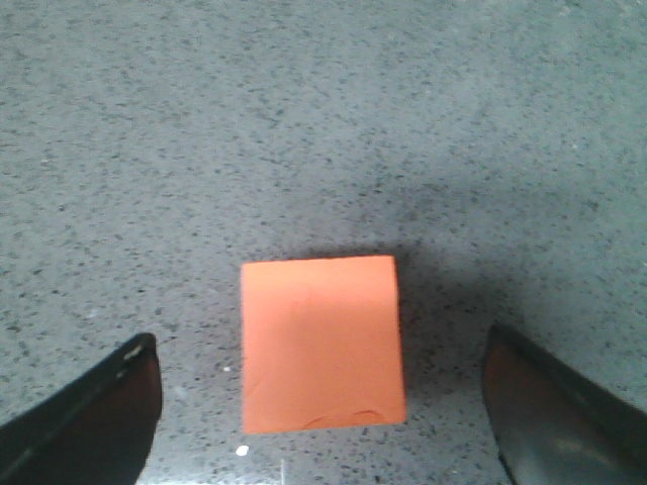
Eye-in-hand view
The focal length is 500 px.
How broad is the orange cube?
5.8 cm.

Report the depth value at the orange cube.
18.3 cm.

